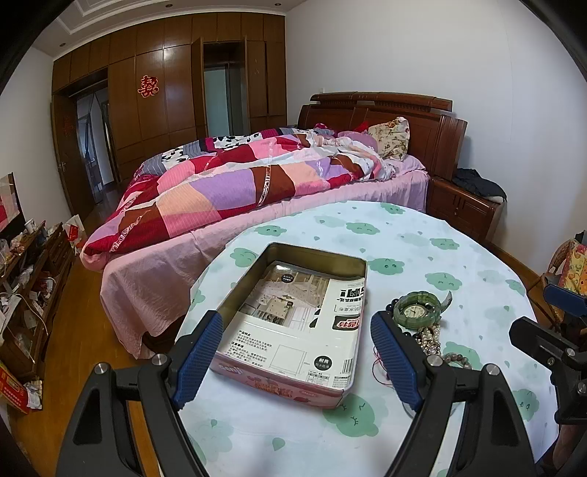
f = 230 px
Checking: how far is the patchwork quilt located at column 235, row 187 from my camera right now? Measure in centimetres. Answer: 84 cm.
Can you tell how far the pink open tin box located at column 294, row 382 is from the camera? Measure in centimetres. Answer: 16 cm.
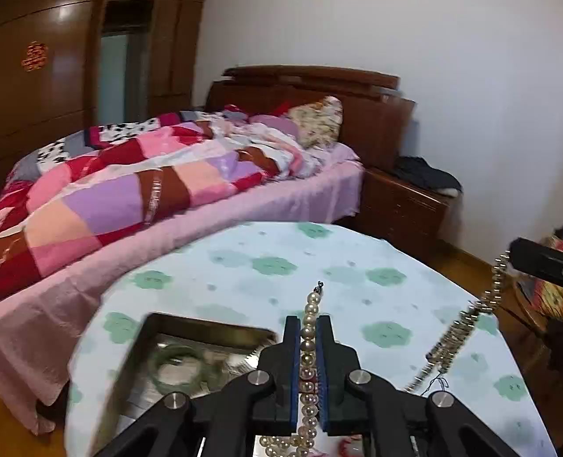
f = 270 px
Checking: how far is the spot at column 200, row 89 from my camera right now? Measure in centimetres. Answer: 298 cm.
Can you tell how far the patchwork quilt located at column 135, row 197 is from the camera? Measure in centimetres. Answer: 75 cm.
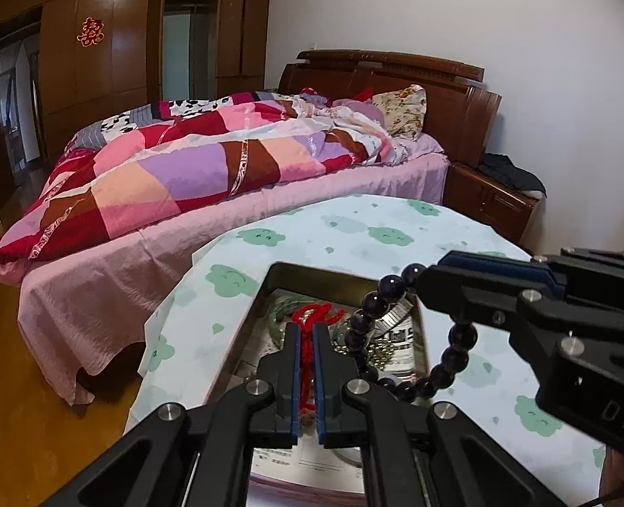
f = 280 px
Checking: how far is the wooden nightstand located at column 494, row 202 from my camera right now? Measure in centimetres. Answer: 124 cm.
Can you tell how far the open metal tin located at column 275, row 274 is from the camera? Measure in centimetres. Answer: 28 cm.
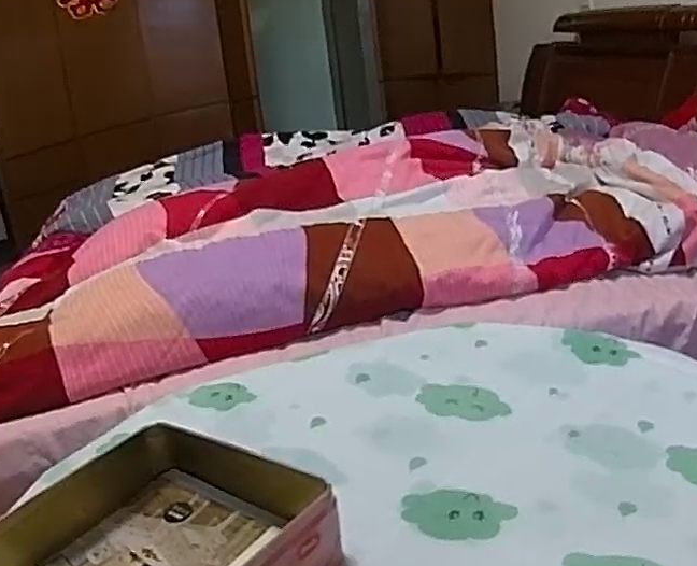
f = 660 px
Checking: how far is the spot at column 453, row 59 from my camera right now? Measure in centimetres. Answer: 345 cm.
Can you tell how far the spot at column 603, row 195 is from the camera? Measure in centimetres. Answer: 127 cm.
